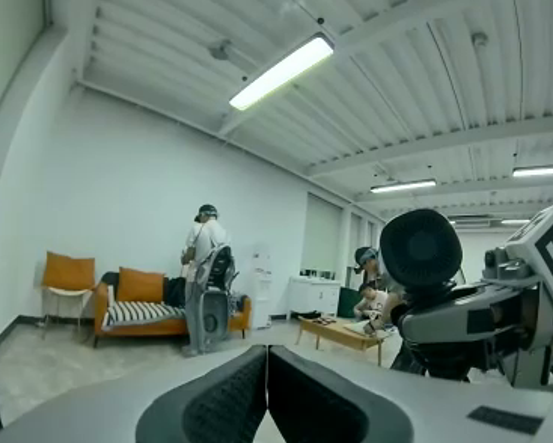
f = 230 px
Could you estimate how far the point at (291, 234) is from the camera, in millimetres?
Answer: 4131 millimetres.
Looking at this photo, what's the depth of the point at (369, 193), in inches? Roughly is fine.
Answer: 203 inches.
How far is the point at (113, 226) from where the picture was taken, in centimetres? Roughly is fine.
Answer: 225 centimetres.
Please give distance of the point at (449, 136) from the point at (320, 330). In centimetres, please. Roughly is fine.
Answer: 291 centimetres.
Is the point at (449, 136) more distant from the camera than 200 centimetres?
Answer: Yep.
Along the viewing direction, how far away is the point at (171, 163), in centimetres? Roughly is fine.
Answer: 276 centimetres.
